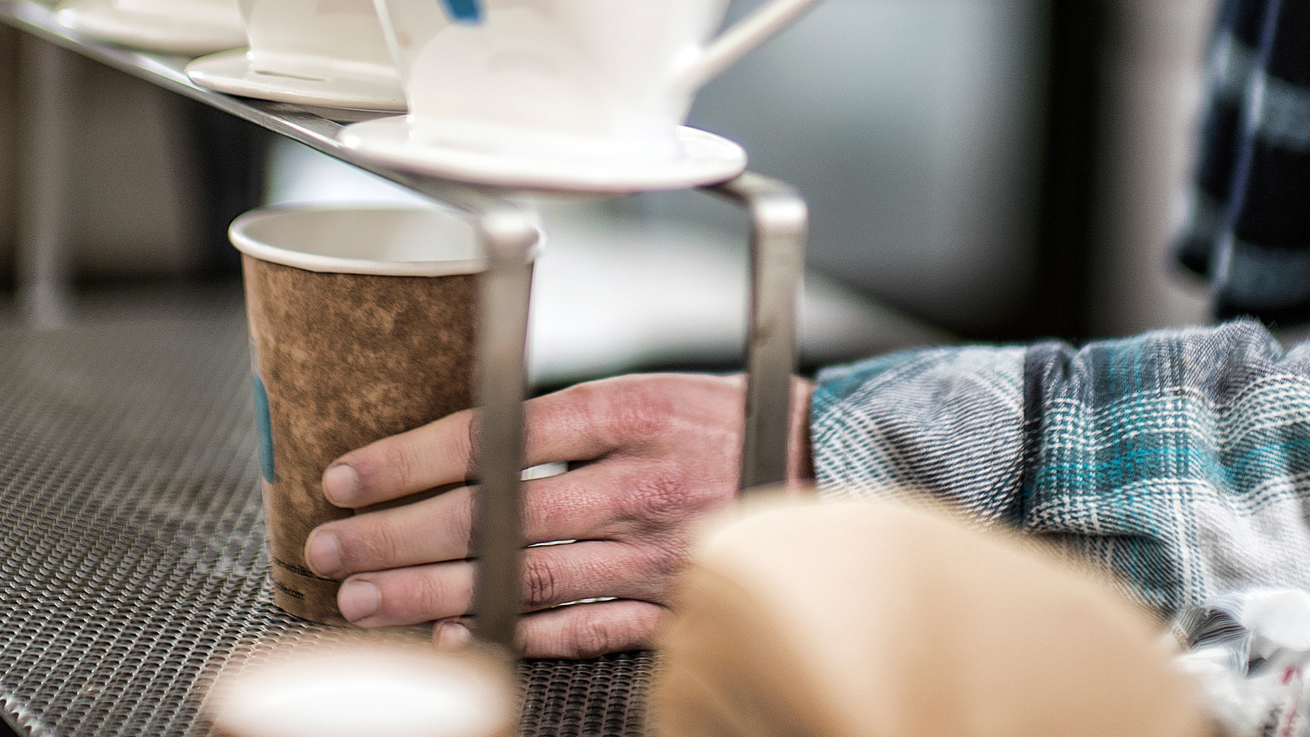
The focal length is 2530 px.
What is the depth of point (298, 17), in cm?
71.4
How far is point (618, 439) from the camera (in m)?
0.739
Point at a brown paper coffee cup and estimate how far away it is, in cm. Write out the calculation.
Position in the image: (347, 353)
Opposite edges: (282, 605), (383, 206)
Span in pixels = √((383 − 282)² + (605 − 206)²) = 412 px
True span ≈ 11.2 cm
Depth = focal length × true span / span in pixels = 2530 × 11.2 / 412 = 68.8 cm
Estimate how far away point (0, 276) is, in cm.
121.6
